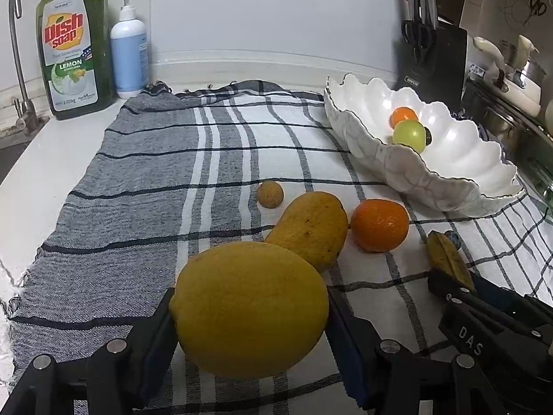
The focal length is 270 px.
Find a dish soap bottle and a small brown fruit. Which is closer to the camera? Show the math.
Dish soap bottle: pixel (76, 54), depth ≈ 27.5 cm
Small brown fruit: pixel (270, 193), depth ≈ 22.2 cm
Comparison: 22.2 < 27.5
Answer: small brown fruit
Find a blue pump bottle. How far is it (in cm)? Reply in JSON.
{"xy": [129, 54], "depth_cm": 33.5}
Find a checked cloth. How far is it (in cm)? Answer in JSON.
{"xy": [149, 188], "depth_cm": 23.6}
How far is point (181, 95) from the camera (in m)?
0.372
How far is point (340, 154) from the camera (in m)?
0.310
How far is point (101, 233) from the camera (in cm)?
19.4
